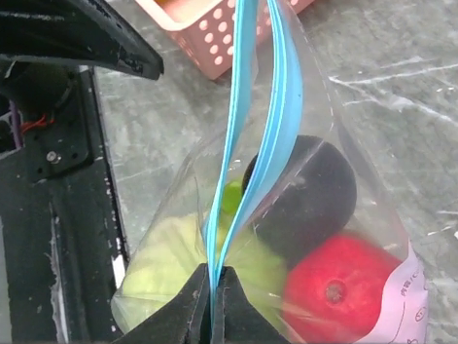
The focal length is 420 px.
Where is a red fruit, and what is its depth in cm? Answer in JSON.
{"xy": [332, 301], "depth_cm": 19.9}
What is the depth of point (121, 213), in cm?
38.9
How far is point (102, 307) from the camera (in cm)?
36.1
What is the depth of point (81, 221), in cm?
39.5
